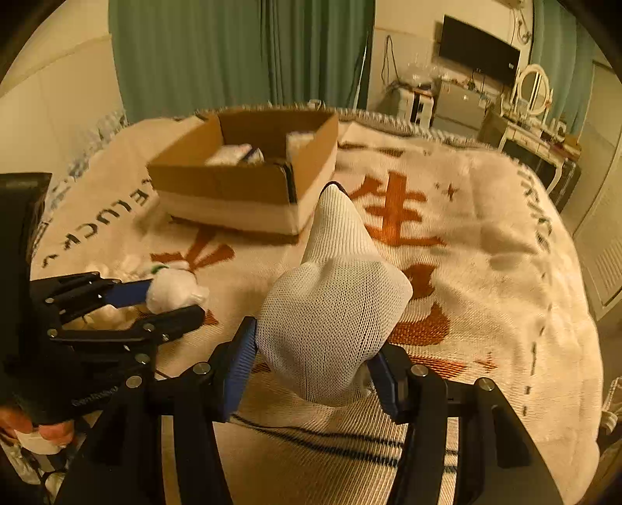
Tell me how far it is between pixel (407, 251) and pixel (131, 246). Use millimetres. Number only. 408
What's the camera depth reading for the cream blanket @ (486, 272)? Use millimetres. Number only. 188
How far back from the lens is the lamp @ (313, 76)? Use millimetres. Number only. lamp not found
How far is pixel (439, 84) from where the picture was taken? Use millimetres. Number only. 1148
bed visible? yes
